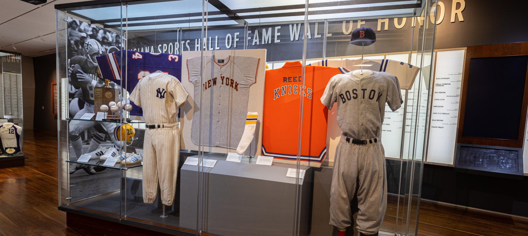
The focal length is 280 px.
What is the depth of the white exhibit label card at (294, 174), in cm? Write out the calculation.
Edges: (286, 172), (304, 174)
Physical size ≈ 13.8 cm
Size in the image = √((304 − 286)² + (174 − 172)²) = 18 px
Depth = focal length × physical size / size in the image = 280 × 13.8 / 18 = 214.7 cm
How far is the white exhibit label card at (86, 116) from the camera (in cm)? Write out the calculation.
Edges: (79, 118), (95, 113)
Physical size ≈ 16.2 cm
Size in the image = √((95 − 79)² + (118 − 113)²) = 17 px
Depth = focal length × physical size / size in the image = 280 × 16.2 / 17 = 266.8 cm
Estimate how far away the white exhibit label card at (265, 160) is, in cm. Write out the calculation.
Edges: (256, 159), (272, 161)
Physical size ≈ 13.4 cm
Size in the image = √((272 − 256)² + (161 − 159)²) = 16 px
Depth = focal length × physical size / size in the image = 280 × 13.4 / 16 = 234.5 cm
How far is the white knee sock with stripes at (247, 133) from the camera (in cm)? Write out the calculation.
Edges: (254, 111), (241, 154)
Physical size ≈ 37.5 cm
Size in the image = √((254 − 241)² + (154 − 111)²) = 45 px
Depth = focal length × physical size / size in the image = 280 × 37.5 / 45 = 233.3 cm
